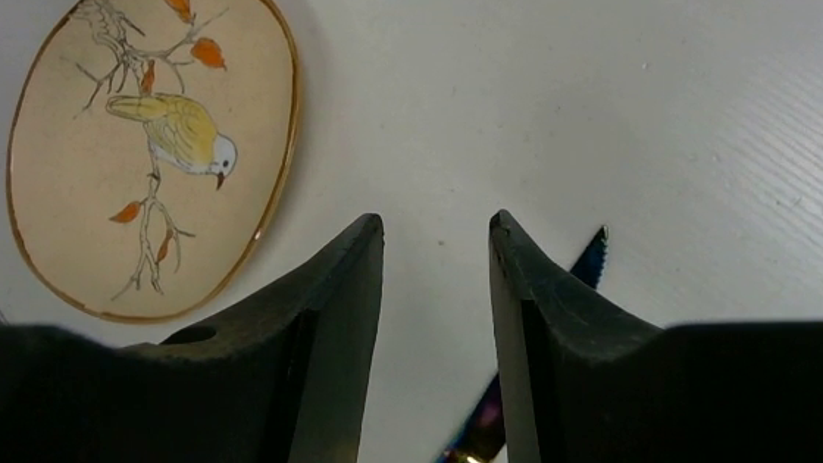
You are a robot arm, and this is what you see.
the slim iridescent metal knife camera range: 10 inches
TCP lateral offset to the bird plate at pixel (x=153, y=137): 6 inches to the left
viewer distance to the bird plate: 13 inches
